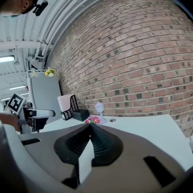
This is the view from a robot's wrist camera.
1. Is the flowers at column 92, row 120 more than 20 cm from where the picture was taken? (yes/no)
yes
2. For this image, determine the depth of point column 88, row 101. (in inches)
It's 28.4 in away.
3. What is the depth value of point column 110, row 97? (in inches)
21.8 in or so.
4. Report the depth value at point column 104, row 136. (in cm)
6.7 cm.
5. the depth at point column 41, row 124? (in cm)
Roughly 15.7 cm from the viewpoint.
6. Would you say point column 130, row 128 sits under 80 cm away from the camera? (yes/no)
yes
